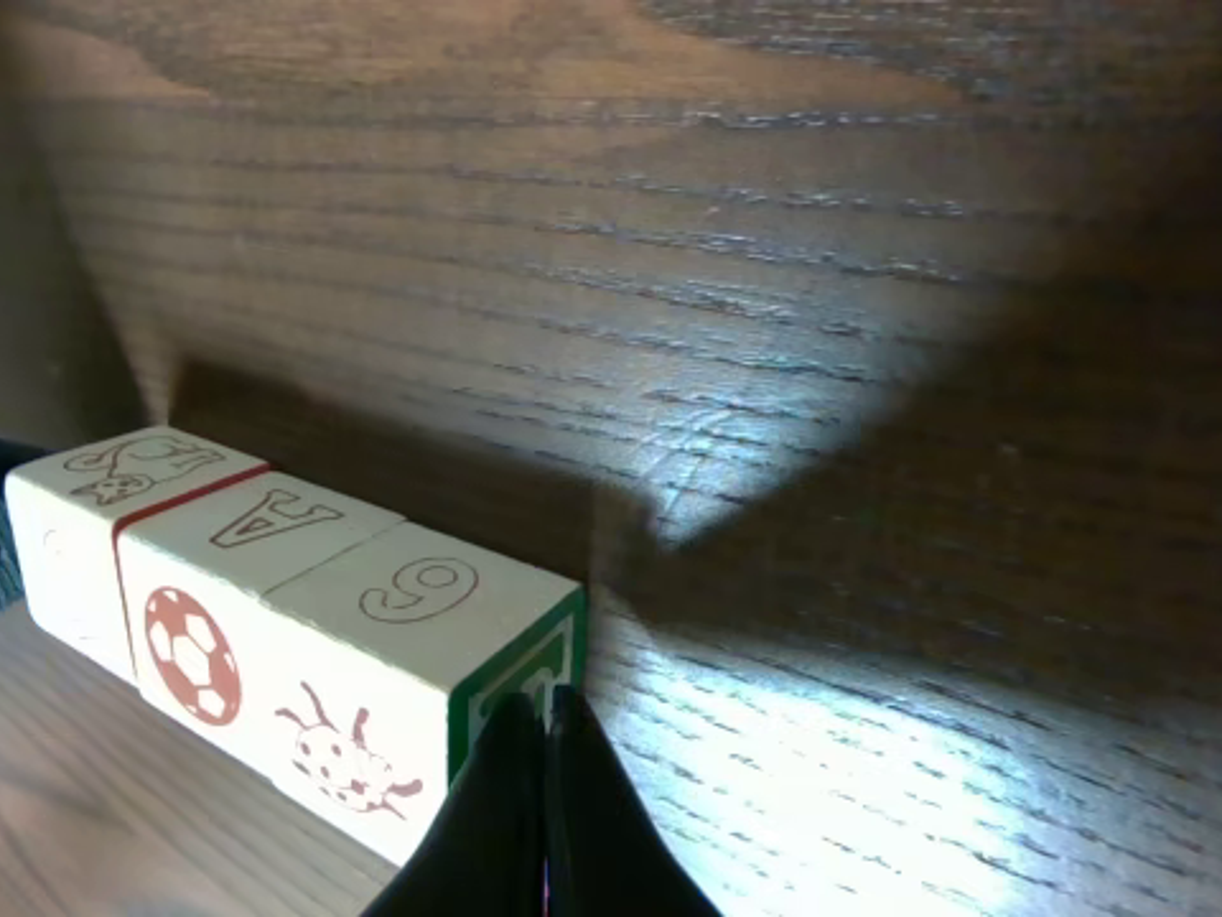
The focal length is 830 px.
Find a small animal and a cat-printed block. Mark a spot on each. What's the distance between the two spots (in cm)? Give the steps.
Small animal: pixel (154, 459), depth: about 13.8 cm
Cat-printed block: pixel (95, 487), depth: about 12.7 cm
Gap in the image plane: about 0.6 cm
Depth gap = 13.8 - 12.7 = 1.1 cm
Distance = sqrt(gap in the image plane^2 + depth gap^2) = sqrt(0.6^2 + 1.1^2) = 1.3 cm
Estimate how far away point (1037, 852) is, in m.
0.09
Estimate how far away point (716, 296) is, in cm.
8.9
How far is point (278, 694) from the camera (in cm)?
10.3
